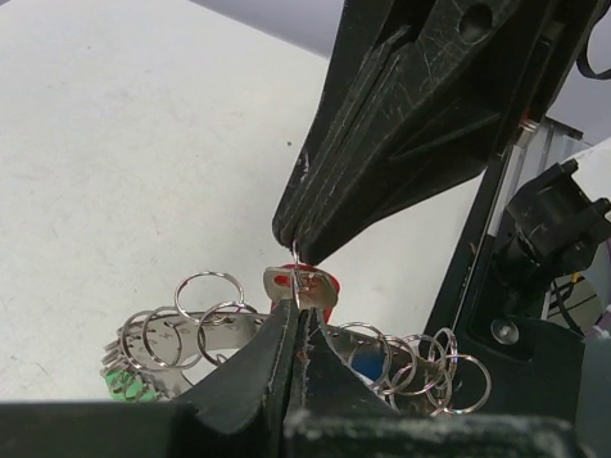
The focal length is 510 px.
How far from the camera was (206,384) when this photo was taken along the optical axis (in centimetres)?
8.6

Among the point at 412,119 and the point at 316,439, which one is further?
the point at 412,119

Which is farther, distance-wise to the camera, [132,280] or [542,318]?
[542,318]

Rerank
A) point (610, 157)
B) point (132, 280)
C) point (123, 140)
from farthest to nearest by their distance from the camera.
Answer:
point (123, 140), point (132, 280), point (610, 157)

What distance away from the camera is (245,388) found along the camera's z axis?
0.277ft

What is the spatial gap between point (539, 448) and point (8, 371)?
490 mm

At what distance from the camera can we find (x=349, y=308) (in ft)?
1.678

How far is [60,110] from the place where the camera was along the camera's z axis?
0.619 m

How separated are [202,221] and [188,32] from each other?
1.139ft

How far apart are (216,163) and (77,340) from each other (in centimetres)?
25.5

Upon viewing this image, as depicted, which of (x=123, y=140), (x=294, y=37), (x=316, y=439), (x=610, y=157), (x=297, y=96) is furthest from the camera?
(x=294, y=37)

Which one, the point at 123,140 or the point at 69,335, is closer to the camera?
the point at 69,335

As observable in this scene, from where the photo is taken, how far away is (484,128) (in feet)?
0.561

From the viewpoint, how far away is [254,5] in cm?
82.2

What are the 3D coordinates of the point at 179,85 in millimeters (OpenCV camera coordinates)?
(-166, -189, 679)

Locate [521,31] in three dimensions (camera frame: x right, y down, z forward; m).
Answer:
(0.062, -0.056, 0.144)

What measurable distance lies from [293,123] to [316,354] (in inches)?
23.17

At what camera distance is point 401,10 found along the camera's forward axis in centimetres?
14.6

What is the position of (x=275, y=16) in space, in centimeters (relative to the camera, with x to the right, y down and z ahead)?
(-4.7, -33.8, 81.9)

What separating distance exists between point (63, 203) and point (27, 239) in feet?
0.177

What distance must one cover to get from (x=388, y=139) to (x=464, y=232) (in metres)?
0.484

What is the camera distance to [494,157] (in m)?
0.183

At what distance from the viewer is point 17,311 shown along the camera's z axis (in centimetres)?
46.0
